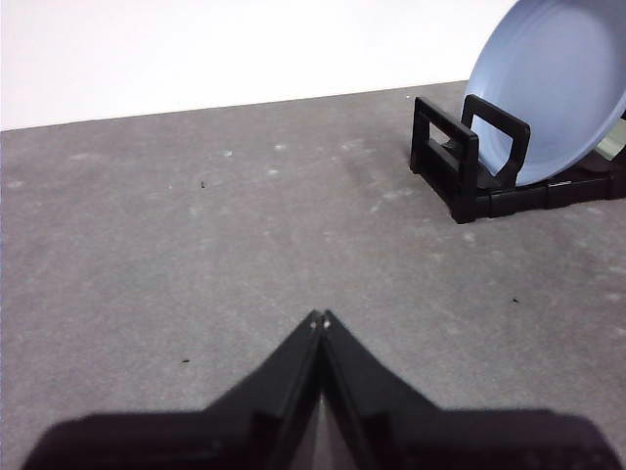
the blue plate depth	399 millimetres
deeper object, the point at (x=346, y=429) vs the point at (x=520, y=96)	the point at (x=520, y=96)
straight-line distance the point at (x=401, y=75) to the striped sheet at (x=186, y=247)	no striped sheet visible
